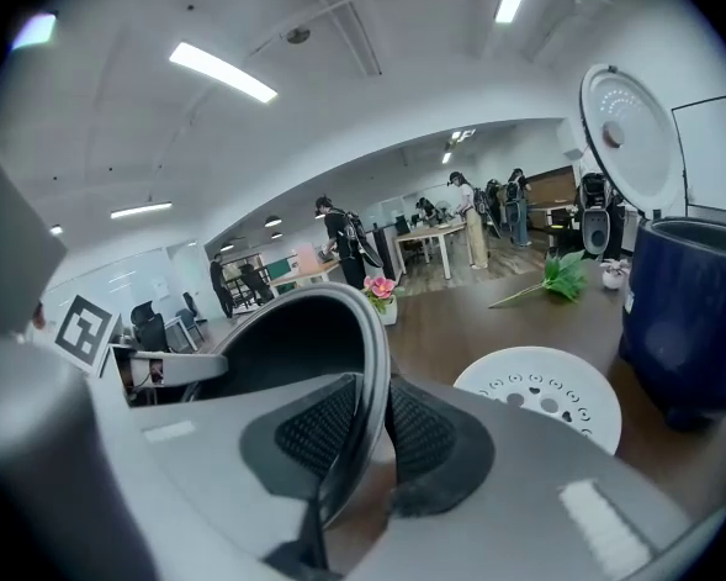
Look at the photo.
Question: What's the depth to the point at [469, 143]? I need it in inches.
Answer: 149.8 in

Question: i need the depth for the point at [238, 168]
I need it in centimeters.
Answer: 292.0 cm

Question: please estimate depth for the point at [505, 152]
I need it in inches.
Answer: 121.4 in

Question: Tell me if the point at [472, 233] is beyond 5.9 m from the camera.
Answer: No

